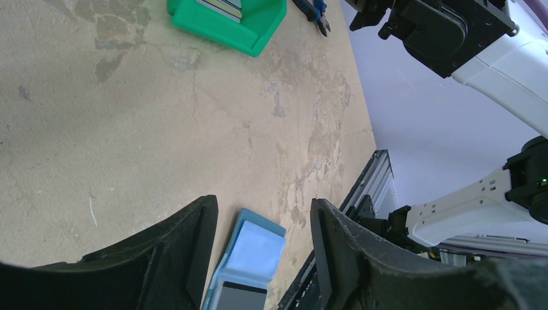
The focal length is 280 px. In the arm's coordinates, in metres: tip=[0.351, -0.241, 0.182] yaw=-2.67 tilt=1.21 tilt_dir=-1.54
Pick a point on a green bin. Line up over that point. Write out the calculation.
Green bin: pixel (246, 35)
Spot straight below the gripper: (131, 201)
Offset right in the picture ≈ 0.098 m
Offset up in the picture ≈ 0.199 m
Picture right, in the arm's axes = (cos(yaw), sin(yaw)) = (cos(-2.67), sin(-2.67)) = (-0.891, -0.454)
Picture up, in the arm's axes = (-sin(yaw), cos(yaw)) = (0.454, -0.891)
Move = offset right × picture right + offset up × picture up = 0.098 × (-0.891, -0.454) + 0.199 × (0.454, -0.891) = (0.003, -0.222) m
Goal = tip + move = (0.351, -0.241) + (0.003, -0.222) = (0.354, -0.463) m
Length of the move = √(0.003² + (-0.222)²) = 0.222 m
Lined up before the move (within 0.02 m)? 0.222 ≥ 0.02, so no
